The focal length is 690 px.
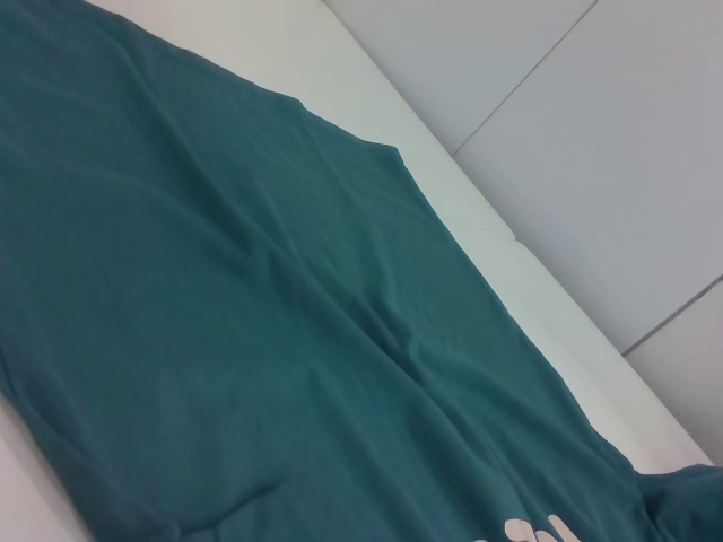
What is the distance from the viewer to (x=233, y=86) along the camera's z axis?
591 mm

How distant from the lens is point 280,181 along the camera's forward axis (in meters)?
0.523

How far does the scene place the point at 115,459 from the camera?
0.797 ft

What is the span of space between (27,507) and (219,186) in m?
0.242

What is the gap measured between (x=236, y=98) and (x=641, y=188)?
22.33 inches

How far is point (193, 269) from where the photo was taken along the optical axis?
35.5 centimetres

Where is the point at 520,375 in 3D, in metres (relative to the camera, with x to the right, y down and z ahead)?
(0.133, 0.080, 0.554)

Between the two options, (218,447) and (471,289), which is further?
(471,289)

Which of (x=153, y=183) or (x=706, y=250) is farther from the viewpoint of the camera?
(x=706, y=250)

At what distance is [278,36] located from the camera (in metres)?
0.828

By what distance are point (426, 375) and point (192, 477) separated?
19.4cm

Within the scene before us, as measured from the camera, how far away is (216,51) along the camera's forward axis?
63.6 cm

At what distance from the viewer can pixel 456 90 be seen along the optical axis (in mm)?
1054

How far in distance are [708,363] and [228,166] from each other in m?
0.670

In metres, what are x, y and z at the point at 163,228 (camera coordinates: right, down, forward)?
(-0.100, -0.025, 0.361)

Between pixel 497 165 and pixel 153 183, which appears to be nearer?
pixel 153 183

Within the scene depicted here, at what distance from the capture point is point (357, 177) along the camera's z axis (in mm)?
649
